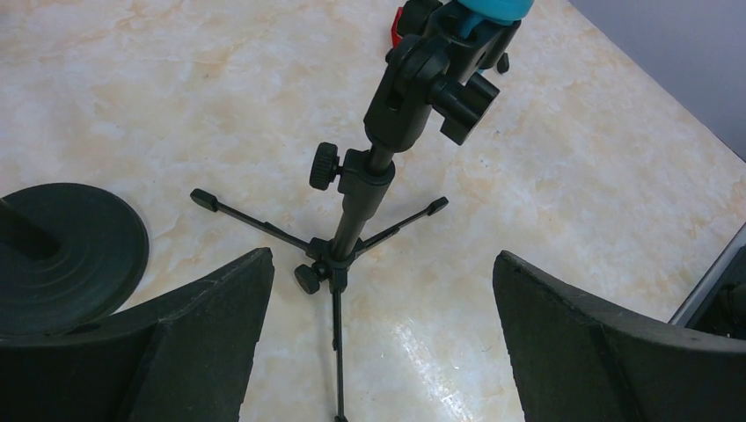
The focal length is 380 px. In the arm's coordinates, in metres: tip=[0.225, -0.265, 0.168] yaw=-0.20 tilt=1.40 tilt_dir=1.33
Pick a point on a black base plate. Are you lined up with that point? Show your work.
Black base plate: at (61, 290)
Spot straight below the gripper: (332, 336)
Gap right in the image ≈ -0.174 m
Gap up in the image ≈ 0.017 m
Image right, in the arm's axes = (cos(yaw), sin(yaw)) = (cos(-0.20), sin(-0.20)) = (0.980, -0.199)
Image up, in the arm's axes = (-sin(yaw), cos(yaw)) = (0.199, 0.980)
Move = gap right · image right + gap up · image up = -0.174 · (0.980, -0.199) + 0.017 · (0.199, 0.980) = (-0.167, 0.051) m
Target = tip + move = (0.225, -0.265) + (-0.167, 0.051) = (0.058, -0.214) m
Distance to move = √((-0.167)² + 0.051²) = 0.175 m
Lined up (within 0.02 m)? 0.175 ≥ 0.02, so no
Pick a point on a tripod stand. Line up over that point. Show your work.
Tripod stand: at (454, 41)
Spot straight below the gripper: (332, 336)
Gap right in the image ≈ 0.013 m
Gap up in the image ≈ 0.060 m
Image right, in the arm's axes = (cos(yaw), sin(yaw)) = (cos(-0.20), sin(-0.20)) = (0.980, -0.199)
Image up, in the arm's axes = (-sin(yaw), cos(yaw)) = (0.199, 0.980)
Move = gap right · image right + gap up · image up = 0.013 · (0.980, -0.199) + 0.060 · (0.199, 0.980) = (0.025, 0.056) m
Target = tip + move = (0.225, -0.265) + (0.025, 0.056) = (0.250, -0.209) m
Distance to move = √(0.025² + 0.056²) = 0.061 m
Lined up already (within 0.02 m)? 0.061 ≥ 0.02, so no
